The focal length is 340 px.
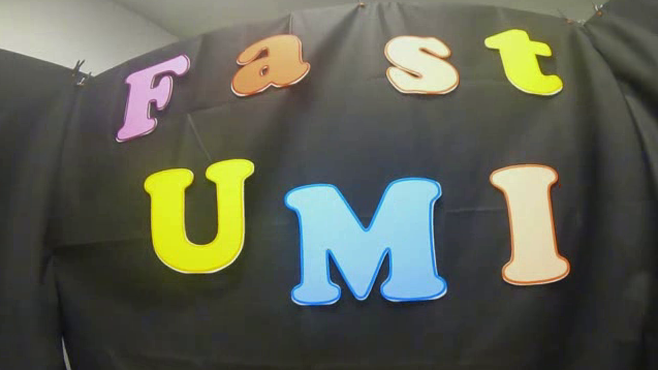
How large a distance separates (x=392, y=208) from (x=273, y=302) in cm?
36.4

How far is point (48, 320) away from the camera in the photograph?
24.35 inches

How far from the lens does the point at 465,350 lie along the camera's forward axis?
23.33 inches

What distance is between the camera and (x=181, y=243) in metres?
0.77

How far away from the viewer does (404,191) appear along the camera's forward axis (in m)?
0.72

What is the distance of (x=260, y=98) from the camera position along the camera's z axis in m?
0.86

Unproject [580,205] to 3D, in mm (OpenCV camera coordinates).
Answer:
(587, 9, 620)

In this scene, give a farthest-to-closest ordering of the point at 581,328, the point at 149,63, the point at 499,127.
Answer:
the point at 149,63
the point at 499,127
the point at 581,328

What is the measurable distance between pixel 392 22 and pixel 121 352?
135.9 centimetres

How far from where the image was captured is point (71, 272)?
2.415 feet

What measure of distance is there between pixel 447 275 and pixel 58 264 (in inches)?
42.50

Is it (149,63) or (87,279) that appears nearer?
(87,279)

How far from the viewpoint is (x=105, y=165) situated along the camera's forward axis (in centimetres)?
83.1

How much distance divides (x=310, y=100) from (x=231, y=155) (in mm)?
253

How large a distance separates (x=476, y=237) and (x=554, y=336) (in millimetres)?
330

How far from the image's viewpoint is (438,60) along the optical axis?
82.3 cm

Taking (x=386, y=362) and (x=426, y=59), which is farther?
(x=426, y=59)

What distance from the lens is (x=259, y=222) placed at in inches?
30.03

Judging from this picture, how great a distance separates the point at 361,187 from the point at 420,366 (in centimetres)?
47.8

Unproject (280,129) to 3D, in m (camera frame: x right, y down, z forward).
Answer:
(-0.120, -0.162, 0.823)

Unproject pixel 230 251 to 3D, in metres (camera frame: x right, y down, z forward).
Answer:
(-0.234, 0.172, 0.746)

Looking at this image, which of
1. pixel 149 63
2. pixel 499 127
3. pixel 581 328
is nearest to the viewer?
pixel 581 328

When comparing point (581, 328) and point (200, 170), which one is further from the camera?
point (200, 170)
